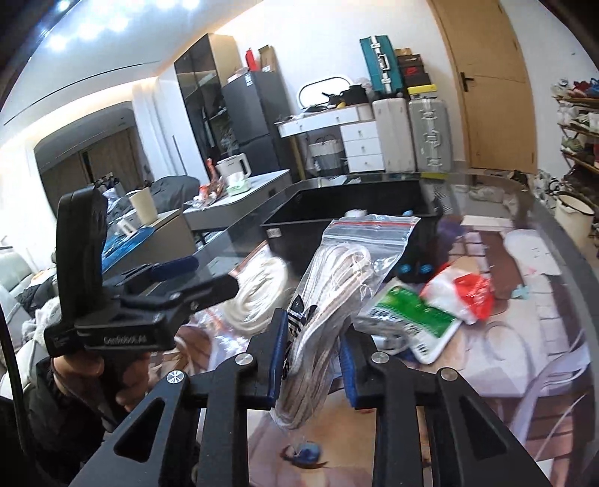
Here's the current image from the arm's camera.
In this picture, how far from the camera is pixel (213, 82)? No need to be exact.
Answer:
around 206 cm
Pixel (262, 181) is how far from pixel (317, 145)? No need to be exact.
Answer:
around 110 cm
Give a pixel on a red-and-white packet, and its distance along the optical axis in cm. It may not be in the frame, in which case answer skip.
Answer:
(464, 292), 15 cm
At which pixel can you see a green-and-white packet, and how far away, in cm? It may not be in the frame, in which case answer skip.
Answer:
(412, 315), 17 cm
